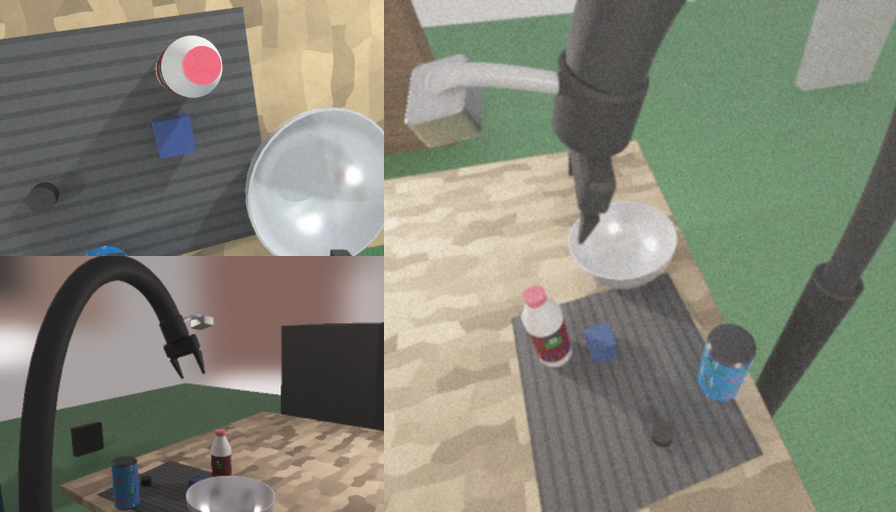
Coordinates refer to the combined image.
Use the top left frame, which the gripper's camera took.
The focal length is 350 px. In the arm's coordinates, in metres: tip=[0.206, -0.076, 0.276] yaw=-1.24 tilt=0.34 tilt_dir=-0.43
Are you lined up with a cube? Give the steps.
Cube: at (174, 135)
Spot straight below the gripper: (166, 137)
Gap right in the picture ~ 0.008 m
Gap up in the picture ~ 0.002 m
Picture right, in the arm's axes = (cos(yaw), sin(yaw)) = (cos(-1.24), sin(-1.24)) = (0.325, -0.946)
Picture up, in the arm's axes = (-sin(yaw), cos(yaw)) = (0.946, 0.325)
Move = gap right * picture right + gap up * picture up = 0.008 * (0.325, -0.946) + 0.002 * (0.946, 0.325) = (0.004, -0.007) m
Goal = tip + move = (0.206, -0.076) + (0.004, -0.007) = (0.210, -0.083) m
Length of the move = sqrt(0.004**2 + (-0.007)**2) = 0.008 m
Lined up (within 0.02 m)? 0.008 < 0.02, so yes
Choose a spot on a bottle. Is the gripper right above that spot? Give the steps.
Bottle: at (194, 67)
Spot straight below the gripper: (166, 137)
Gap right in the picture ~ 0.014 m
Gap up in the picture ~ 0.075 m
Picture right, in the arm's axes = (cos(yaw), sin(yaw)) = (cos(-1.24), sin(-1.24)) = (0.325, -0.946)
Picture up, in the arm's axes = (-sin(yaw), cos(yaw)) = (0.946, 0.325)
Move = gap right * picture right + gap up * picture up = 0.014 * (0.325, -0.946) + 0.075 * (0.946, 0.325) = (0.075, 0.011) m
Goal = tip + move = (0.206, -0.076) + (0.075, 0.011) = (0.281, -0.065) m
Length of the move = sqrt(0.075**2 + 0.011**2) = 0.076 m
Lined up (within 0.02 m)? 0.076 >= 0.02, so no
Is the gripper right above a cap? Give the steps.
Cap: at (42, 197)
Spot straight below the gripper: (166, 137)
Gap right in the picture ~ -0.142 m
Gap up in the picture ~ -0.064 m
Picture right, in the arm's axes = (cos(yaw), sin(yaw)) = (cos(-1.24), sin(-1.24)) = (0.325, -0.946)
Picture up, in the arm's axes = (-sin(yaw), cos(yaw)) = (0.946, 0.325)
Move = gap right * picture right + gap up * picture up = -0.142 * (0.325, -0.946) + (-0.064) * (0.946, 0.325) = (-0.107, 0.114) m
Goal = tip + move = (0.206, -0.076) + (-0.107, 0.114) = (0.099, 0.038) m
Length of the move = sqrt((-0.107)**2 + 0.114**2) = 0.156 m
Lined up (within 0.02 m)? 0.156 >= 0.02, so no
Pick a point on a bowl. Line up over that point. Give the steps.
Bowl: at (321, 186)
Spot straight below the gripper: (166, 137)
Gap right in the picture ~ 0.220 m
Gap up in the picture ~ -0.089 m
Picture right, in the arm's axes = (cos(yaw), sin(yaw)) = (cos(-1.24), sin(-1.24)) = (0.325, -0.946)
Picture up, in the arm's axes = (-sin(yaw), cos(yaw)) = (0.946, 0.325)
Move = gap right * picture right + gap up * picture up = 0.220 * (0.325, -0.946) + (-0.089) * (0.946, 0.325) = (-0.013, -0.237) m
Goal = tip + move = (0.206, -0.076) + (-0.013, -0.237) = (0.193, -0.313) m
Length of the move = sqrt((-0.013)**2 + (-0.237)**2) = 0.237 m
Lined up before the move (within 0.02 m)? 0.237 >= 0.02, so no
